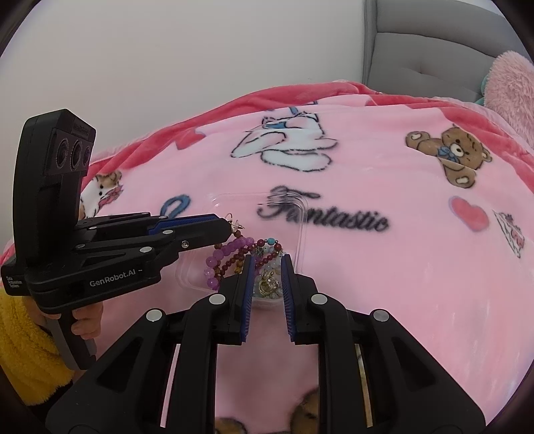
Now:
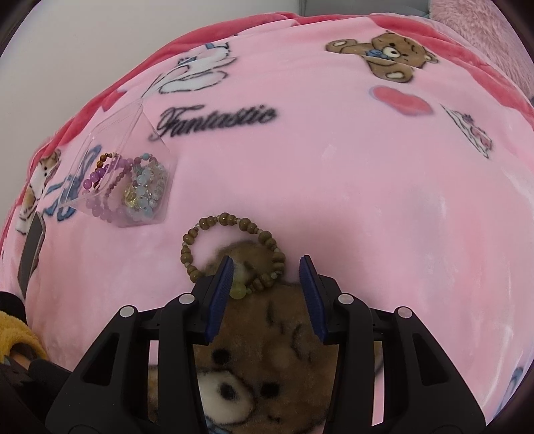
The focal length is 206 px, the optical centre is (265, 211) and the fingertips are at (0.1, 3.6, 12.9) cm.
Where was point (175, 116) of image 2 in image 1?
[289, 197]
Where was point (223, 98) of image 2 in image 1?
[337, 192]
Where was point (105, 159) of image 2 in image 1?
[229, 236]
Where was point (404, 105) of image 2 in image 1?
[472, 220]
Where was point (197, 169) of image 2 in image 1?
[324, 267]
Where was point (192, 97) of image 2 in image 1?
[303, 180]
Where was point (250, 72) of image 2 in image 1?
[352, 163]
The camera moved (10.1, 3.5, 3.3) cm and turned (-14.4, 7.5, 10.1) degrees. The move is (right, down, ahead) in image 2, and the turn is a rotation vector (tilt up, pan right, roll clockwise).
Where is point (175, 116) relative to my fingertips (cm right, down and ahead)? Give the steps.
Match in image 1: (289, 197)
Lens distortion: too large to triangulate
Depth by eye ≈ 22.2 cm
Right of the camera ≈ -11.4 cm
Down from the camera ≈ -11.9 cm
Offset = (right, down, depth) - fingertips = (-11.4, -11.9, 22.2) - (0.1, 3.6, 12.9) = (-11.5, -15.5, 9.3) cm
If I closed now, would that point be between the fingertips? no
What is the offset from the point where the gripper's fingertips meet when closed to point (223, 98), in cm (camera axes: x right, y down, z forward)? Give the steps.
Match in image 1: (337, 192)
Lens distortion: too large to triangulate
Depth by eye ≈ 22.1 cm
Right of the camera ≈ -5.2 cm
Down from the camera ≈ -13.7 cm
Offset = (right, down, depth) - fingertips = (-5.2, -13.7, 22.1) - (0.1, 3.6, 12.9) = (-5.3, -17.3, 9.2) cm
If I closed now, would that point be between the fingertips? no
